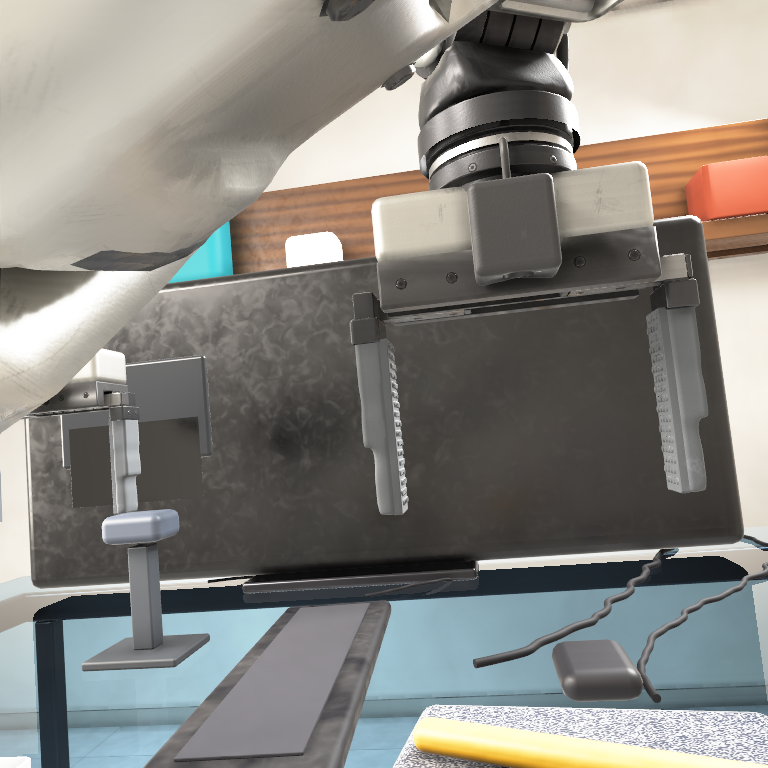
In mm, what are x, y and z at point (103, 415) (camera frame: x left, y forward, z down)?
(390, 921, 44)

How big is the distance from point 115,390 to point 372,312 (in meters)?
0.335

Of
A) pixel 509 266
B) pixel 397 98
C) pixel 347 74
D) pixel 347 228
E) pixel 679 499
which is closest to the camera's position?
pixel 347 74

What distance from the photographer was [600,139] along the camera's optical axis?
2.415 metres

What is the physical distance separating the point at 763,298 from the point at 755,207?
43.5 cm

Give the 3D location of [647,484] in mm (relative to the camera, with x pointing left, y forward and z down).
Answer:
(-476, 1197, 182)

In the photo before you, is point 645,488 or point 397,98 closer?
point 645,488

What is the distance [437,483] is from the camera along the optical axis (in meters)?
1.252

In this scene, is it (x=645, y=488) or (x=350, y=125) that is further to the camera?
(x=350, y=125)

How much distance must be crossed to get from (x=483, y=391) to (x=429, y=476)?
19.1 centimetres

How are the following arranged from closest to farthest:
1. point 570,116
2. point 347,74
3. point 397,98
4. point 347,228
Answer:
point 347,74, point 570,116, point 347,228, point 397,98

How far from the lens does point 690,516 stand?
1.183 metres

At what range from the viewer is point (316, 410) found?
1.296 m

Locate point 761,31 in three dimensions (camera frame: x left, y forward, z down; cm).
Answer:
(-134.5, 236.0, -125.6)

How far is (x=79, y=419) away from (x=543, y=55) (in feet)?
2.727

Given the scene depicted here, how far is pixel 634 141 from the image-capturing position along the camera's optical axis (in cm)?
222.9

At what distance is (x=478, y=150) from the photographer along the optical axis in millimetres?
265

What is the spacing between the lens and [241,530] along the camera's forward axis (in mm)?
1300

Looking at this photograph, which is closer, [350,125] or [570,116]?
[570,116]

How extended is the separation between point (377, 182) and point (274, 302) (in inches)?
46.47

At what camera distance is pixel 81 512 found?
4.435 feet

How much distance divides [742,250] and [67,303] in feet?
8.003

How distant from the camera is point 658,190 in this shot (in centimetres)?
220.6
